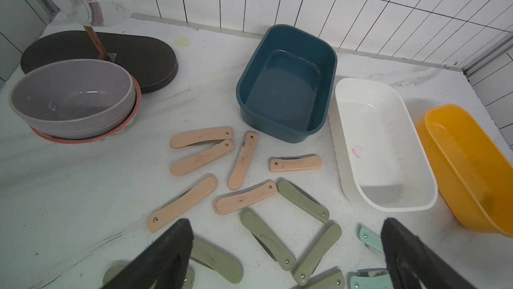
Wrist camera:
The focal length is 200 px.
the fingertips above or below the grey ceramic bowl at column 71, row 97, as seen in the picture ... below
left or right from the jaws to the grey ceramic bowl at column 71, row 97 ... left
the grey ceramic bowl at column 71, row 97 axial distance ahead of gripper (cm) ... 19.5
